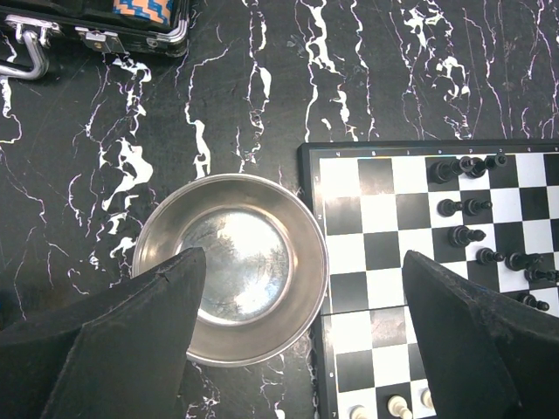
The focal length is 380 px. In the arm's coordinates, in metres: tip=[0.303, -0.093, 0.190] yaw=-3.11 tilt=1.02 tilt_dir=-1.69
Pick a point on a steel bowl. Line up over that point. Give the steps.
Steel bowl: at (231, 214)
Going straight down, the gripper lands at: (259, 258)
Gap right in the image ≈ -0.024 m
Gap up in the image ≈ 0.036 m
Image right, in the arm's axes = (cos(yaw), sin(yaw)) = (cos(-3.11), sin(-3.11)) = (-1.000, -0.032)
Image up, in the arm's axes = (-sin(yaw), cos(yaw)) = (0.032, -1.000)
Move = gap right × image right + gap up × image up = -0.024 × (-1.000, -0.032) + 0.036 × (0.032, -1.000) = (0.025, -0.035) m
Target = tip + move = (0.303, -0.093) + (0.025, -0.035) = (0.328, -0.128) m
Length of the move = √(0.025² + (-0.035)²) = 0.043 m
Already lined up (within 0.02 m)? 0.043 ≥ 0.02, so no
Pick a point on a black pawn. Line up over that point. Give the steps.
Black pawn: at (463, 236)
Going straight down, the gripper lands at: (259, 258)
Gap right in the image ≈ 0.172 m
Gap up in the image ≈ 0.020 m
Image right, in the arm's axes = (cos(yaw), sin(yaw)) = (cos(-3.11), sin(-3.11)) = (-1.000, -0.032)
Image up, in the arm's axes = (-sin(yaw), cos(yaw)) = (0.032, -1.000)
Move = gap right × image right + gap up × image up = 0.172 × (-1.000, -0.032) + 0.020 × (0.032, -1.000) = (-0.171, -0.026) m
Target = tip + move = (0.303, -0.093) + (-0.171, -0.026) = (0.132, -0.119) m
Length of the move = √((-0.171)² + (-0.026)²) = 0.173 m
Already lined up (within 0.02 m)? 0.173 ≥ 0.02, so no
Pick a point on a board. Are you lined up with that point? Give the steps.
Board: at (373, 196)
Going straight down, the gripper lands at: (259, 258)
Gap right in the image ≈ 0.094 m
Gap up in the image ≈ 0.052 m
Image right, in the arm's axes = (cos(yaw), sin(yaw)) = (cos(-3.11), sin(-3.11)) = (-1.000, -0.032)
Image up, in the arm's axes = (-sin(yaw), cos(yaw)) = (0.032, -1.000)
Move = gap right × image right + gap up × image up = 0.094 × (-1.000, -0.032) + 0.052 × (0.032, -1.000) = (-0.092, -0.055) m
Target = tip + move = (0.303, -0.093) + (-0.092, -0.055) = (0.211, -0.148) m
Length of the move = √((-0.092)² + (-0.055)²) = 0.107 m
Lined up (within 0.02 m)? 0.107 ≥ 0.02, so no
